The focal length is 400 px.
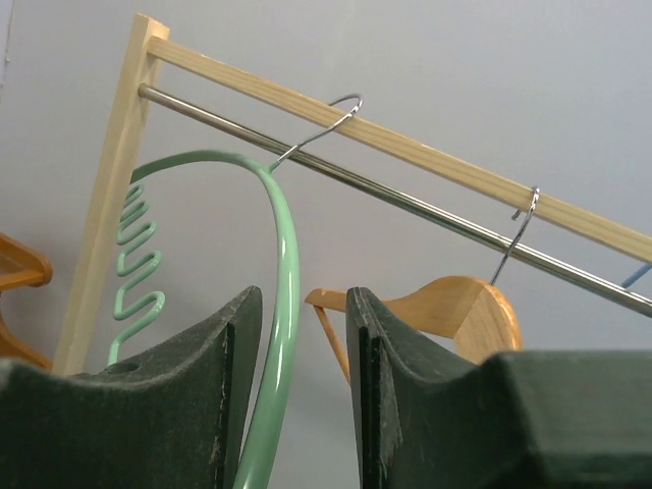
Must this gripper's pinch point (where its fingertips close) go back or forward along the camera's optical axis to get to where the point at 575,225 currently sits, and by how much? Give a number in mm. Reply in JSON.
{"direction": "forward", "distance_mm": 72}

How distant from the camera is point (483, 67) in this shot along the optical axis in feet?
1.36

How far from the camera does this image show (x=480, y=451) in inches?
1.60

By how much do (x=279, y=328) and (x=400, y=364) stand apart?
0.177ft

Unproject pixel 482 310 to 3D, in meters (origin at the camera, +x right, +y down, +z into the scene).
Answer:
(0.094, 0.037, 0.241)

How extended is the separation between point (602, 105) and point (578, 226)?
263mm

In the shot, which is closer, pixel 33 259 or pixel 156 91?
pixel 156 91

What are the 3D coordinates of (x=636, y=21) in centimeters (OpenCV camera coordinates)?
(29.8, -21.8, 38.3)

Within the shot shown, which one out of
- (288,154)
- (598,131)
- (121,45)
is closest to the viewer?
(288,154)

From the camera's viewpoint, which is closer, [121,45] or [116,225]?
[116,225]

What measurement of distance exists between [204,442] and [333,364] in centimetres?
44.0

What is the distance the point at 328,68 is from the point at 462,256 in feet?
0.84

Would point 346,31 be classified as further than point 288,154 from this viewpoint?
Yes

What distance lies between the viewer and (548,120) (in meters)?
0.41

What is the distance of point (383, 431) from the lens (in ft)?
0.25

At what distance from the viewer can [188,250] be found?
1.670 feet

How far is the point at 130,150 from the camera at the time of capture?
0.987 ft

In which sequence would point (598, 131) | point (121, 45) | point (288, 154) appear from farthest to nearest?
point (121, 45), point (598, 131), point (288, 154)

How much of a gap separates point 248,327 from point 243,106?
40.4cm

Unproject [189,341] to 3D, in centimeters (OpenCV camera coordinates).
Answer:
(-3.1, 2.1, 9.1)

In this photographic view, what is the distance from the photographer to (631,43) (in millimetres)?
386

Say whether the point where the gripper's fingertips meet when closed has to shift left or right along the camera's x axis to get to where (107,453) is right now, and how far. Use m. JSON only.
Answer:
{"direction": "left", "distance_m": 0.017}

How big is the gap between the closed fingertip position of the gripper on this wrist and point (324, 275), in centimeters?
33.2

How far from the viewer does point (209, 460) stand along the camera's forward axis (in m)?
0.07

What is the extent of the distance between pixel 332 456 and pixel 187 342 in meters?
0.49

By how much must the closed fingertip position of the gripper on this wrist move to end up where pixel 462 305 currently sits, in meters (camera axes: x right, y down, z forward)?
(0.095, 0.020, 0.109)

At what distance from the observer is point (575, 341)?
17.49 inches
